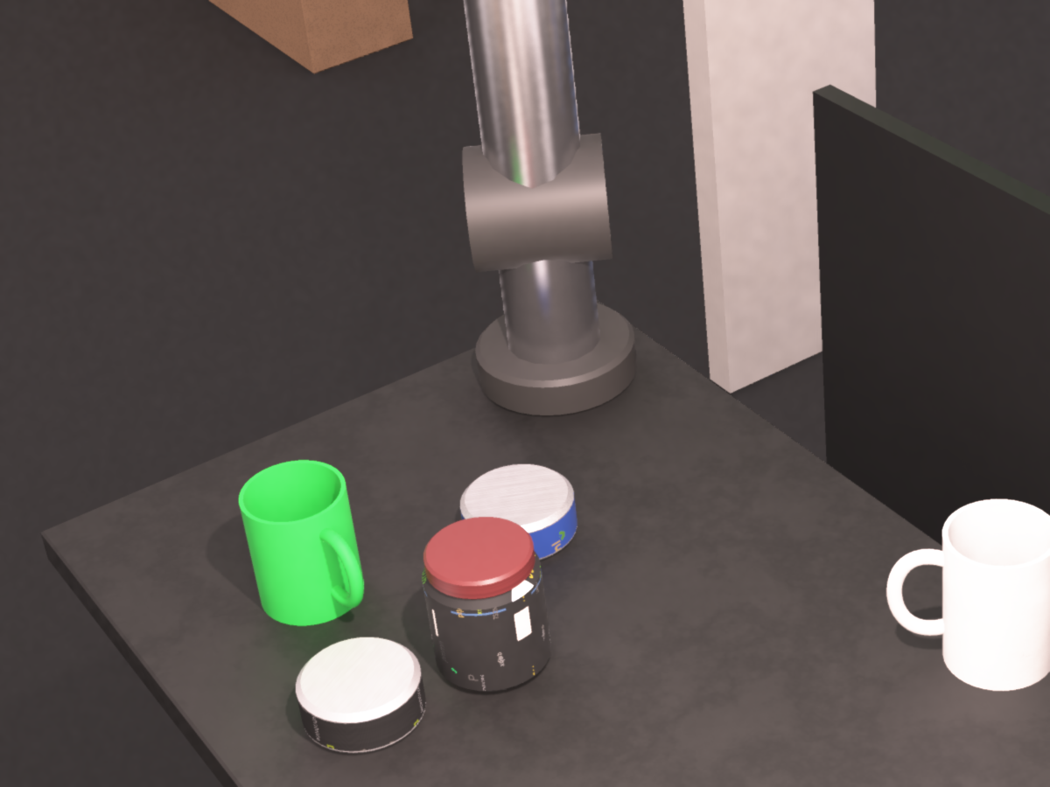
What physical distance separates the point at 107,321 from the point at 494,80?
2084mm

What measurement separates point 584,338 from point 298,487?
0.957ft

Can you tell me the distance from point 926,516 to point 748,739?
0.685 metres

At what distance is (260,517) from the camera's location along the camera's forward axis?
1.605 m

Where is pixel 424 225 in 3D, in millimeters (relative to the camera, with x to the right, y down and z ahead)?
(-171, -288, 3779)

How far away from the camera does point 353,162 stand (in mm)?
4001

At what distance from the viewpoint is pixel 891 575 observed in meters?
1.455

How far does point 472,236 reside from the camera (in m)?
1.697

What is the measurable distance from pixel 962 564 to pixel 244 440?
6.575ft

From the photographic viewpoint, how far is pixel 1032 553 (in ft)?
4.813

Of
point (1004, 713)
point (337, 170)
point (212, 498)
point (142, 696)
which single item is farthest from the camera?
point (337, 170)

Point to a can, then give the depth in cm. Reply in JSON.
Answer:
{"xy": [360, 694], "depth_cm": 146.8}

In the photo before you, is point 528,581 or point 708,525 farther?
point 708,525

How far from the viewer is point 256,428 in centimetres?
331.6

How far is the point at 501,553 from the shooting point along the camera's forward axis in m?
1.476

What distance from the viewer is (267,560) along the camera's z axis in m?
1.565

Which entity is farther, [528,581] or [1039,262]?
[1039,262]

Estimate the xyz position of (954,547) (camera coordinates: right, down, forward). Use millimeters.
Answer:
(284, 102, 1463)
